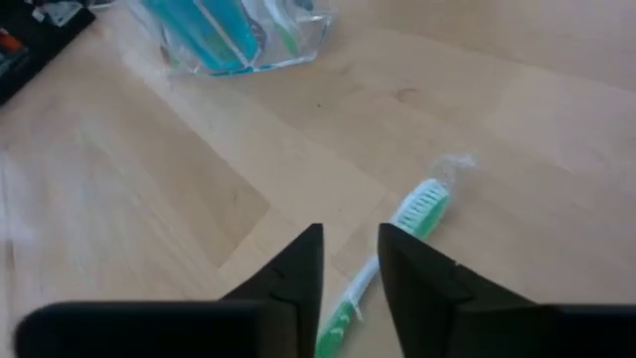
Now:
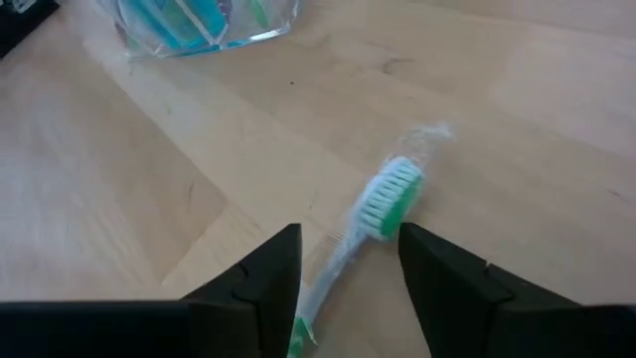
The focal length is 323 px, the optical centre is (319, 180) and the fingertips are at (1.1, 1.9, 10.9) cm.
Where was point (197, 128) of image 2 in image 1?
[238, 142]
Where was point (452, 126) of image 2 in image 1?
[473, 156]
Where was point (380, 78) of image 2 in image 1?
[397, 106]
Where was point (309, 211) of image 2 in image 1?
[342, 218]
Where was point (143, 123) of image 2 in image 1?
[188, 136]
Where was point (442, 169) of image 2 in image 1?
[462, 192]
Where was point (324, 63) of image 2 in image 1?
[347, 88]
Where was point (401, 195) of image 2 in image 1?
[431, 211]
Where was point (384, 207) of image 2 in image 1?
[417, 220]
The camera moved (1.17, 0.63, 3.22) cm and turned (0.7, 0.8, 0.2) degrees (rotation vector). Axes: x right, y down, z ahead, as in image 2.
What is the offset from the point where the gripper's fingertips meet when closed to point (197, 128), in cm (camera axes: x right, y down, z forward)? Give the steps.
In image 1: (238, 142)
Lens distortion: small
Without the rotation = (238, 142) rotated by (-0.7, -0.8, -0.2) degrees = (233, 146)
Disparity in x = 233 − 197 = 36 px
Pixels from centre = 233 − 319 = -86 px
Depth = (focal length × move right − pixels from centre × move ahead) / disparity = (323 × 1.17 − (-86) × 3.22) / 36 = (377.91 − (-276.92)) / 36 = 654.83 / 36 = 18.2 cm
Right of the camera = (x − centre x) × depth / focal length = (197 − 319) × 18.2 / 323 = -6.9 cm
Down from the camera = (y − centre y) × depth / focal length = (128 − 180) × 18.2 / 323 = -2.9 cm
Offset = (right, down, depth) − fingertips = (-6.9, -2.9, 18.2) − (1.1, 1.9, 10.9) = (-8.0, -4.8, 7.3) cm
Between the fingers? no
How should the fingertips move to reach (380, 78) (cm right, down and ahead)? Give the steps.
In image 1: (397, 106)
Lens distortion: small
Without the rotation = (397, 106) rotated by (-0.7, -0.8, -0.2) degrees = (392, 110)
Disparity in y = 110 − 78 = 32 px
Pixels from centre = 110 − 180 = -70 px
Depth = (focal length × move down − pixels from centre × move ahead) / disparity = (323 × 0.63 − (-70) × 3.22) / 32 = (203.49 − (-225.4)) / 32 = 428.89 / 32 = 13.4 cm
Right of the camera = (x − centre x) × depth / focal length = (380 − 319) × 13.4 / 323 = 2.5 cm
Down from the camera = (y − centre y) × depth / focal length = (78 − 180) × 13.4 / 323 = -4.2 cm
Offset = (right, down, depth) − fingertips = (2.5, -4.2, 13.4) − (1.1, 1.9, 10.9) = (1.4, -6.1, 2.5) cm
Between the fingers? no
